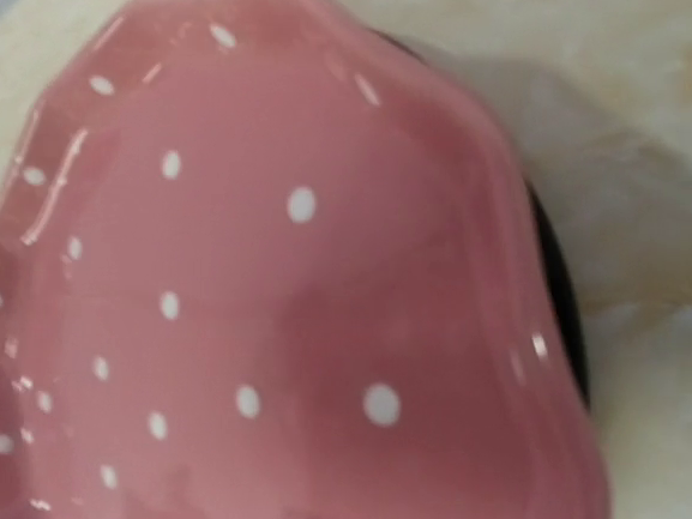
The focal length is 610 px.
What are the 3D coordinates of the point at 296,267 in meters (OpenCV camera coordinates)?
(-0.013, 0.002, 0.158)

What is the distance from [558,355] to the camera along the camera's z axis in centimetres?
12.0

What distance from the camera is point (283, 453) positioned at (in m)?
0.153

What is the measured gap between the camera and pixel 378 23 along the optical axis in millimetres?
174

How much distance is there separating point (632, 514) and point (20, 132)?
0.293m

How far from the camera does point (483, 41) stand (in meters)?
0.158

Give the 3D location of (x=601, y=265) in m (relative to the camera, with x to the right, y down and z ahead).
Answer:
(0.061, 0.001, 0.140)

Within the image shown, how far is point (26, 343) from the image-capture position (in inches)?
8.03

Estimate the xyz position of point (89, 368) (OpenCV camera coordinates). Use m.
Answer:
(-0.084, 0.036, 0.189)

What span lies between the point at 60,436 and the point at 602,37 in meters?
0.204

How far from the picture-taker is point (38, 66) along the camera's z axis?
26.9cm

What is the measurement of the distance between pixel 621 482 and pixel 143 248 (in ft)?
0.483

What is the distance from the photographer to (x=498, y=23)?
156mm

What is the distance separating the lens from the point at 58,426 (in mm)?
192

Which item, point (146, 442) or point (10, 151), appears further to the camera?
point (10, 151)

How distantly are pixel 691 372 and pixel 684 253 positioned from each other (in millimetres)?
27

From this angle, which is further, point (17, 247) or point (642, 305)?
point (17, 247)

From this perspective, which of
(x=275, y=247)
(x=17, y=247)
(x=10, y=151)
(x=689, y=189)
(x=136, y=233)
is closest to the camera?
(x=689, y=189)

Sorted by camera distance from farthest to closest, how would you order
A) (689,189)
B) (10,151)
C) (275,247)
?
(10,151)
(275,247)
(689,189)

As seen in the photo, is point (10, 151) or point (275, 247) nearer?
point (275, 247)

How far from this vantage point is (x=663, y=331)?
0.132 meters

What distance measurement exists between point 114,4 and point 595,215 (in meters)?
0.213

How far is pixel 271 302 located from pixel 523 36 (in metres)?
0.097
